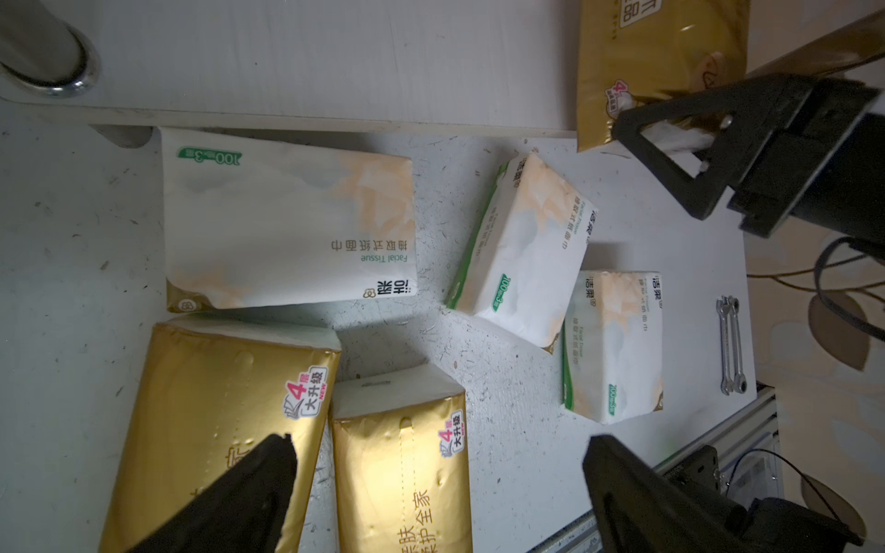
sideways offset of the white pack near (290, 221) from fingertips = 8.3 centimetres left.
TCP approach distance the white pack near (290, 221) = 10.3 centimetres.
the gold tissue pack near (398, 413) lateral side vs the fingertips = Left.
